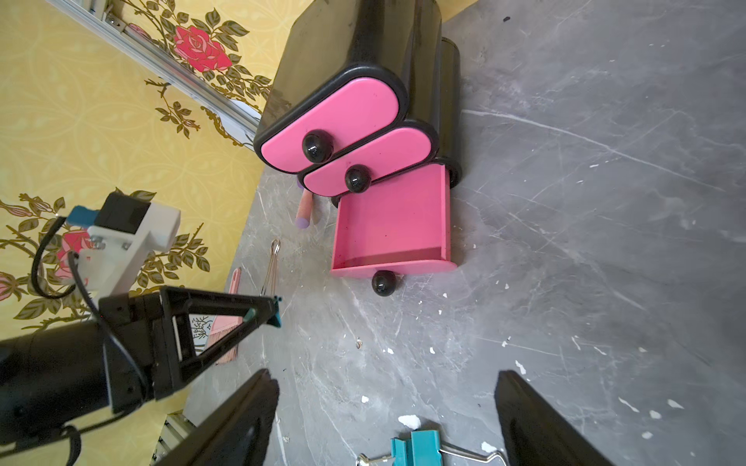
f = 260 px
[request] Is the round knob seen at (317, 141) left or right of the gripper, and by how much in inches?
[reply] Estimate: 2.5 in to the left.
[request] Up-down offset from the TCP line to the round knob seen at (317, 141), per the wrist camera in inches?
[reply] Jog 2.0 in up.
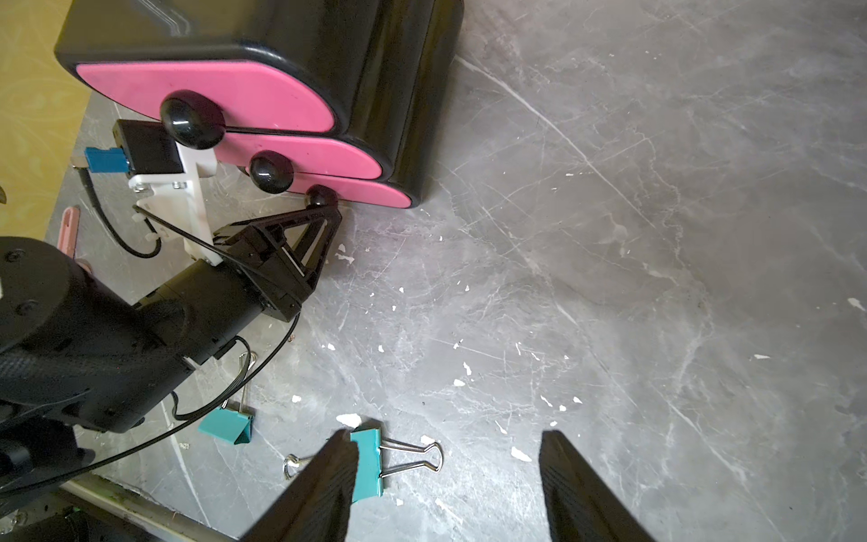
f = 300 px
[request] Is the round knob seen at (191, 115) left or right of the gripper, and by how much in inches?
[reply] Estimate: 5.7 in to the left.
[request] Up-down offset from the TCP line to the round knob seen at (191, 115), per the wrist camera in inches?
[reply] Jog 3.3 in up.
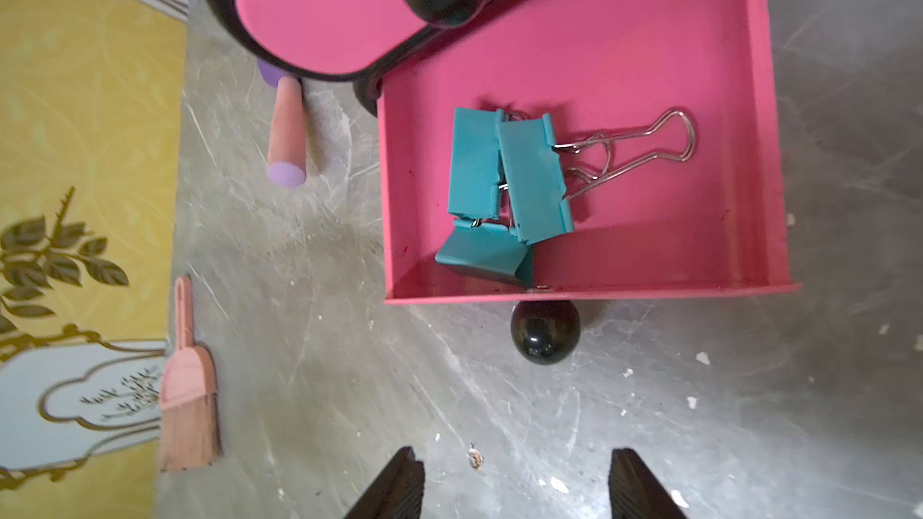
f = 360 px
[request] Is the blue clip seen at (531, 166) left or right of the gripper, and by how much in inches?
[reply] Estimate: 0.4 in to the right.
[request] Up-down offset from the TCP line to the blue clip seen at (531, 166), per the wrist camera in inches?
[reply] Jog 2.1 in up.
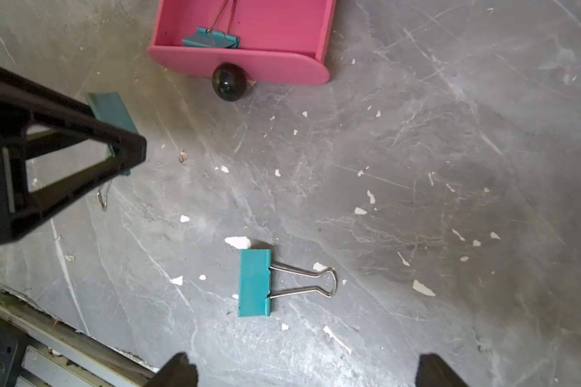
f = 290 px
[request] Is the teal clip seen at (255, 259) left or right of the gripper, and by how much in inches?
[reply] Estimate: 1.5 in to the left.
[request] Up-down offset from the TCP line to the blue binder clip seen at (209, 38), per the wrist camera in inches?
[reply] Jog 3.7 in up.
